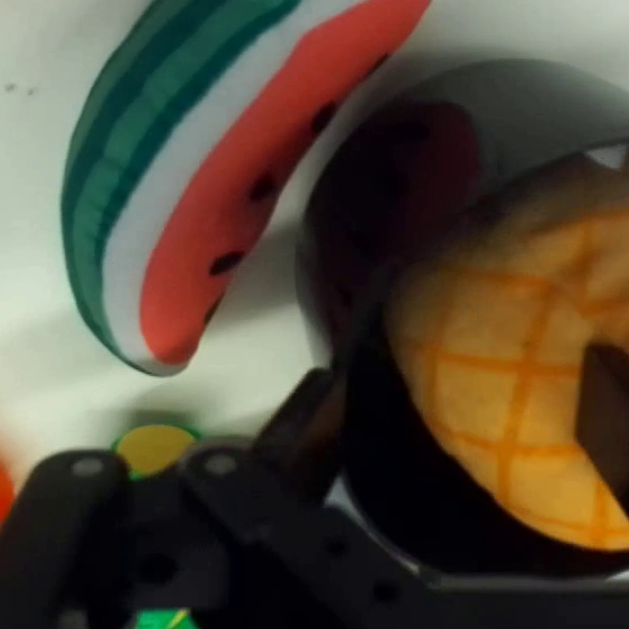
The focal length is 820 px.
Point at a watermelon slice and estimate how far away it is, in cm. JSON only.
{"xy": [275, 26], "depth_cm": 17.4}
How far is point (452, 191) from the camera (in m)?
0.157
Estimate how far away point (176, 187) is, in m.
0.185
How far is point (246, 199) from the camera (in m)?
0.194
